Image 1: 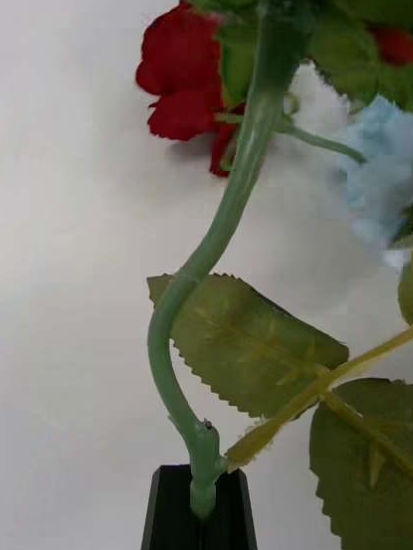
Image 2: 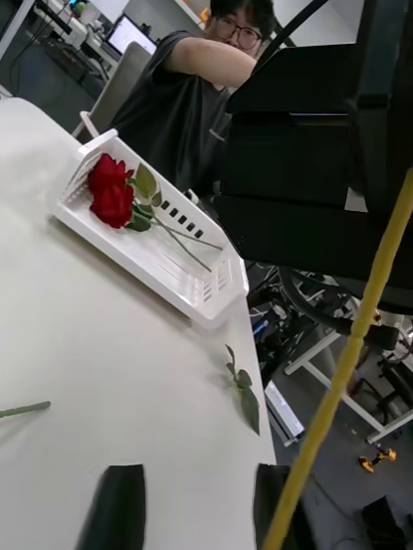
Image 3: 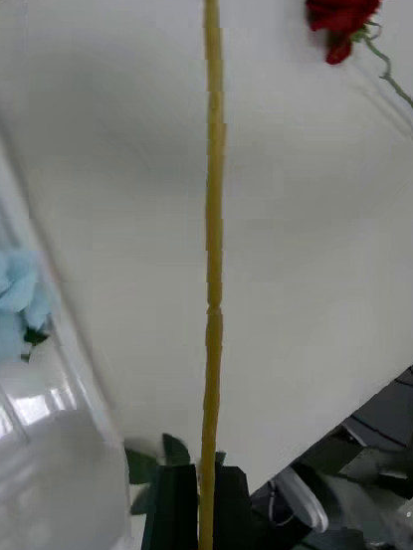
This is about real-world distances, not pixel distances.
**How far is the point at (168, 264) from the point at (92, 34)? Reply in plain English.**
They're about 21.1 cm apart.

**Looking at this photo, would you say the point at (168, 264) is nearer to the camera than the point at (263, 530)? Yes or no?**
Yes

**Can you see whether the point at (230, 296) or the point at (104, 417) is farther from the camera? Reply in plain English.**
The point at (230, 296) is the farther one.

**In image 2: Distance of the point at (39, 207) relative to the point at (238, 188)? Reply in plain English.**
That's roughly 57.8 cm.

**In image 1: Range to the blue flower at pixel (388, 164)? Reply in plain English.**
Somewhere near 25.0 cm.

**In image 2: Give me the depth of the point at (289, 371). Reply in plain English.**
Approximately 292.8 cm.

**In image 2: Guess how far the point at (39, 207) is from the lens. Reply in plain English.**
Estimated at 62.4 cm.

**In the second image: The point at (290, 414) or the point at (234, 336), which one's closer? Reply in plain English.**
The point at (234, 336) is nearer.

